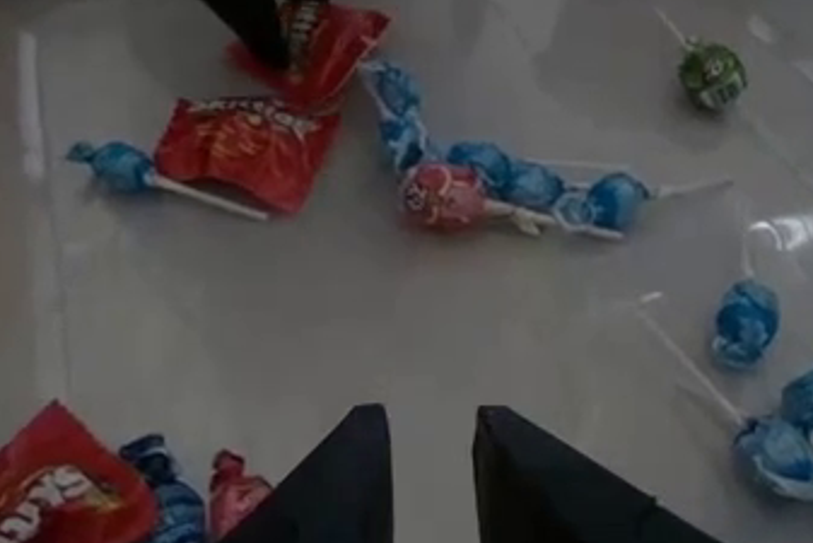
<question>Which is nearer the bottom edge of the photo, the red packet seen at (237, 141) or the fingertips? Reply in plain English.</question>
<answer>The fingertips are closer to the bottom edge than the red packet seen at (237, 141).</answer>
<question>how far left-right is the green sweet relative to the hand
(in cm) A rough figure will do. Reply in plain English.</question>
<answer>Measured sideways from the fingers, the position of the green sweet is 15 cm to the right.</answer>
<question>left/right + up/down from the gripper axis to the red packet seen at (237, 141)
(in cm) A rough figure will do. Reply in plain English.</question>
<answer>For a straight-on approach to the red packet seen at (237, 141), shift the end effector 6 cm to the left and 0 cm up.</answer>
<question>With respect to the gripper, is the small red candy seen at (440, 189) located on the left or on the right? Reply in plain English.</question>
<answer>Relative to the gripper, the small red candy seen at (440, 189) is on the right.</answer>
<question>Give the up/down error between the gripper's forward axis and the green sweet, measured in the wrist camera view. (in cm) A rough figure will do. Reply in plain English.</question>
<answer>The up/down offset of the green sweet from the tool axis, in the tool frame, is 3 cm up.</answer>
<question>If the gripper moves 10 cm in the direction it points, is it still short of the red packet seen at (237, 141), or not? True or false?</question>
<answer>True</answer>
